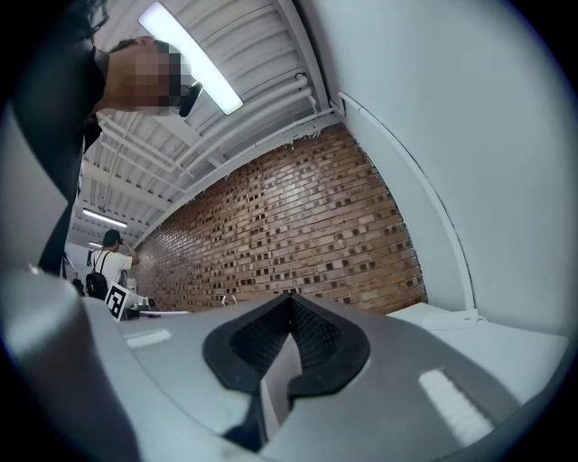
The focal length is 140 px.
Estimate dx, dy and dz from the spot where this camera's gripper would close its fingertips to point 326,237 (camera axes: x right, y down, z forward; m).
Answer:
(0.237, 0.033, 0.831)

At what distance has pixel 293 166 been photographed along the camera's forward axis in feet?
4.09

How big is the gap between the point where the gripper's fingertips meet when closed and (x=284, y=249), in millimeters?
933

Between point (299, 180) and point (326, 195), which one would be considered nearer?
point (326, 195)

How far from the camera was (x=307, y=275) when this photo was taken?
0.91 m

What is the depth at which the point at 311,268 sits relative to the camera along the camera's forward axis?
2.993 feet

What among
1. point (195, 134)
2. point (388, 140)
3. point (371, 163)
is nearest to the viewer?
point (388, 140)

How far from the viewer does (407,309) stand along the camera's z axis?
574 mm

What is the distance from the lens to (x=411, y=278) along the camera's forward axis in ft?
2.15

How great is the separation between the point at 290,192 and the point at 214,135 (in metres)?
1.28

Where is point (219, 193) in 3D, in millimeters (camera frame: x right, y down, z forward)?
(-931, -405, 1570)

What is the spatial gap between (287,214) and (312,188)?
0.975ft

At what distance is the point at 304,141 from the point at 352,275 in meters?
1.35

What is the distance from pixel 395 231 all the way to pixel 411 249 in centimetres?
15.8

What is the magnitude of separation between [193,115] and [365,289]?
2.43 metres

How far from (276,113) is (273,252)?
65.88 inches

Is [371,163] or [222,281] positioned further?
[222,281]

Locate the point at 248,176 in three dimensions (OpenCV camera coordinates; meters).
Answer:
(-0.509, -0.558, 1.450)

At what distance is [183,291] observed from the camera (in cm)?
133.4

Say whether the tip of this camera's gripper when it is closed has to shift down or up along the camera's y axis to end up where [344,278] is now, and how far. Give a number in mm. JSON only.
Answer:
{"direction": "down", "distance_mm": 287}

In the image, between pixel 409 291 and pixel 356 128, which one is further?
pixel 356 128

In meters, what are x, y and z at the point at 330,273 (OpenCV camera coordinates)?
(0.246, 0.320, 0.854)

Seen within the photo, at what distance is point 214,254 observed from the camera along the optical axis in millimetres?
1292

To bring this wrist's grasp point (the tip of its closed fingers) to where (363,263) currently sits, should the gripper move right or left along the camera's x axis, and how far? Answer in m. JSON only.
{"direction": "right", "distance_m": 0.452}

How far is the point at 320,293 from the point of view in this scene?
0.84 meters

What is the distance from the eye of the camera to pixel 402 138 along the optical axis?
19.38 inches

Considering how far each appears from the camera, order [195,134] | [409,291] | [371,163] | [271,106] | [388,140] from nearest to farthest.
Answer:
[388,140] < [409,291] < [371,163] < [271,106] < [195,134]
